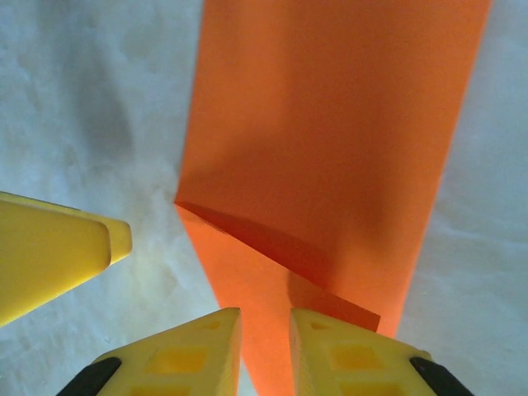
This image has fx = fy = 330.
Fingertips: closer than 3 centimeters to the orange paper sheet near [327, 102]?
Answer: No.
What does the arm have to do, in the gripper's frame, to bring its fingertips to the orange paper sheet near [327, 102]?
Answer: 1.9 centimeters to the right, 5.6 centimeters up and 3.6 centimeters forward.
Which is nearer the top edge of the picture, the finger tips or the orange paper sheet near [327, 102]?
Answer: The orange paper sheet near [327, 102].
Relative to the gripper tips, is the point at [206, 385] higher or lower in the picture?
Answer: Lower.
